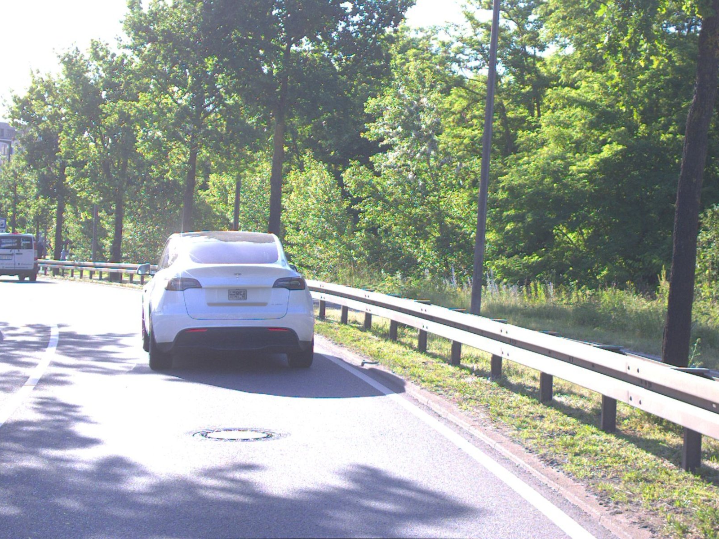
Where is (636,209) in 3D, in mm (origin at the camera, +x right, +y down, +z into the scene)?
(7432, -1590, 41355)

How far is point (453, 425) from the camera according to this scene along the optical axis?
12.8 metres

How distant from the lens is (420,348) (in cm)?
2010

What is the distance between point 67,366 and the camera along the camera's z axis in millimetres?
18322

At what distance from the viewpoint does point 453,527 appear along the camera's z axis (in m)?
8.31

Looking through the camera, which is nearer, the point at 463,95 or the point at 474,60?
the point at 474,60

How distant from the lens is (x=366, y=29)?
34.3 metres

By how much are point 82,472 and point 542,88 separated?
47334 millimetres

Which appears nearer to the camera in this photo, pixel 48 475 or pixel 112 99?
pixel 48 475

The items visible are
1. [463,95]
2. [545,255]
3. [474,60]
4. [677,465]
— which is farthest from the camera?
[463,95]

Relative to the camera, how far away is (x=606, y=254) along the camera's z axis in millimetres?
40590

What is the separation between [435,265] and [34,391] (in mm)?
35612

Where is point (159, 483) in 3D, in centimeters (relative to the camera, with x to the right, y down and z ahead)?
(-126, 134, 969)

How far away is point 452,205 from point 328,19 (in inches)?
631

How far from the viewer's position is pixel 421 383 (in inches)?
629

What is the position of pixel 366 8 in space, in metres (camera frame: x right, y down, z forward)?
(0.14, -5.61, 33.35)

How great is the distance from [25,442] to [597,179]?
30567 mm

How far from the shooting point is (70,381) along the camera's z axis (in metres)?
16.5

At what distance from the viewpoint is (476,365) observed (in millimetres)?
17678

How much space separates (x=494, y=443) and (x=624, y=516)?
11.0ft

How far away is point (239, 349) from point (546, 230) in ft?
88.1

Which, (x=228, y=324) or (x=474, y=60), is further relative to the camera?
(x=474, y=60)

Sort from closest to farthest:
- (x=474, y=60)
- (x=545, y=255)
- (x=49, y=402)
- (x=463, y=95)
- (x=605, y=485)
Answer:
(x=605, y=485) → (x=49, y=402) → (x=545, y=255) → (x=474, y=60) → (x=463, y=95)
